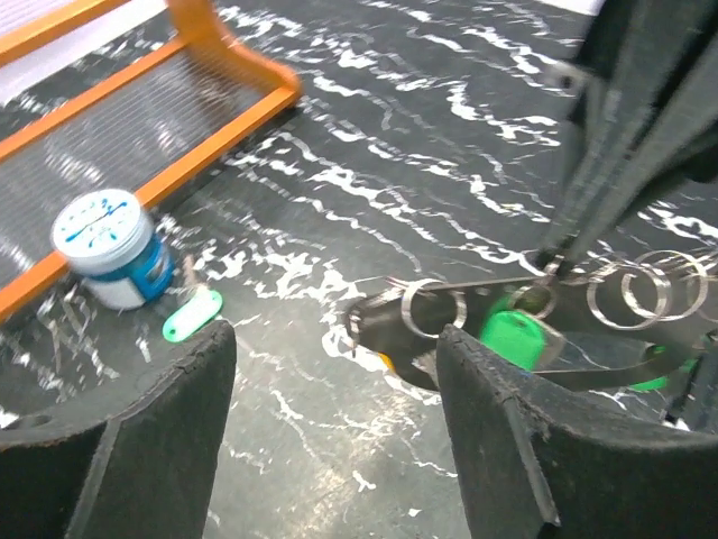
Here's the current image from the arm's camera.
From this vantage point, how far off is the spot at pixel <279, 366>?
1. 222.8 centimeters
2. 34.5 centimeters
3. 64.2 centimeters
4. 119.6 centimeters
2.
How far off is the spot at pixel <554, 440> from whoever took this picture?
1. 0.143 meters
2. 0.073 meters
2.
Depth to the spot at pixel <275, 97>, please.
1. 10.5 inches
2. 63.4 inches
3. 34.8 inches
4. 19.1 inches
4.
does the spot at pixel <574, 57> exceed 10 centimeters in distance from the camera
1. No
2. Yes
2.
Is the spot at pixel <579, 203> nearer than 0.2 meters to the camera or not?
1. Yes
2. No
1.
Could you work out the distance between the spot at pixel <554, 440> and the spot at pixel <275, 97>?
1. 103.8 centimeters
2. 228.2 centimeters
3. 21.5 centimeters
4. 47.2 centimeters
4.
